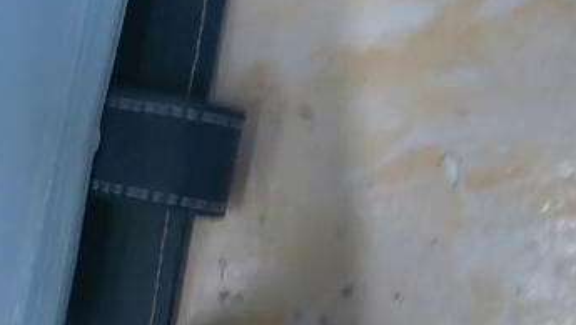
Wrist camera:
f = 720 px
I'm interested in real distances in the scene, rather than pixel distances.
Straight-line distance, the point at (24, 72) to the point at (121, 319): 2.1 inches.
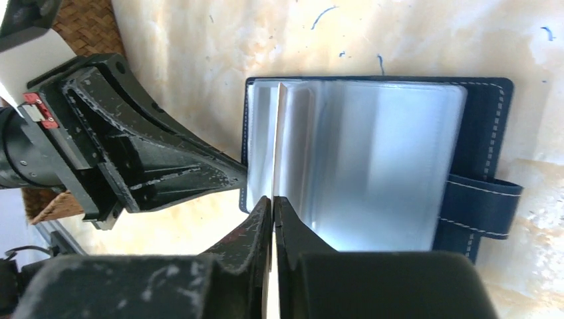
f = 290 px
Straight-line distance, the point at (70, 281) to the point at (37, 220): 15.5 inches.
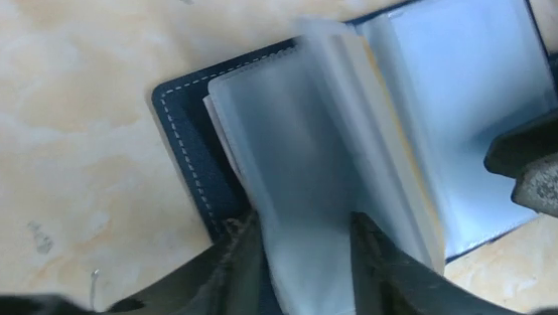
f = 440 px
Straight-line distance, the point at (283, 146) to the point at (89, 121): 2.5 inches.
